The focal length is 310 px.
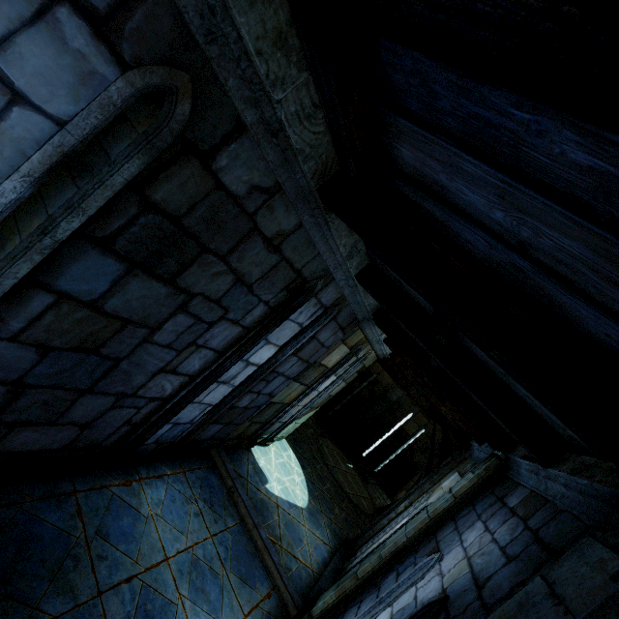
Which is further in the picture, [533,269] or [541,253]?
[533,269]

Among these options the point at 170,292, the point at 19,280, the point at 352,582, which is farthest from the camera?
the point at 352,582

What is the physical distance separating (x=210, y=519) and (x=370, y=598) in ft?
8.32

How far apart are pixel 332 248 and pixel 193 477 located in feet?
14.7

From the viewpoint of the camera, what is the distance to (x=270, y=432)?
7965 mm

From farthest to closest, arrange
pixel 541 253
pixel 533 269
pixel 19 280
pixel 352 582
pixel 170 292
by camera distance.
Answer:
pixel 352 582, pixel 170 292, pixel 19 280, pixel 533 269, pixel 541 253

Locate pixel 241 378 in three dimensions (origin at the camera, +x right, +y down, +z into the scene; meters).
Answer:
(-1.05, 1.06, 4.75)

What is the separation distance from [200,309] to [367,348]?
17.8 ft

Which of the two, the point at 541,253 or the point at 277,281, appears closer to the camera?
the point at 541,253

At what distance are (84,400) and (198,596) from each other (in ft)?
9.47

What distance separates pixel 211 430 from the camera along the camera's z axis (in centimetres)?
548

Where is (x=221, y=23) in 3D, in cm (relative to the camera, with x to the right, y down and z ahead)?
(-45, -146, 158)

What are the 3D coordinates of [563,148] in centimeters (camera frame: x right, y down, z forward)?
(82, -52, 100)

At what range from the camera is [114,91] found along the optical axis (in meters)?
1.58

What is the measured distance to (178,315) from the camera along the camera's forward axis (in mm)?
3006

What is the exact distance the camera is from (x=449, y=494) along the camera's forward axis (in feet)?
15.1

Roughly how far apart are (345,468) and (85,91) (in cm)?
1370

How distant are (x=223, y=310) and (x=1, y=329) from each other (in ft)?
5.63

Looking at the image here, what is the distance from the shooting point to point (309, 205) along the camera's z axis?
2893mm

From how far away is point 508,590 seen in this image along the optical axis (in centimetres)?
213

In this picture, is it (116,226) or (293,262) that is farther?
(293,262)

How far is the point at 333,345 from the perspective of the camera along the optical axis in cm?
611

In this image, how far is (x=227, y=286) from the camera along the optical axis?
313 cm
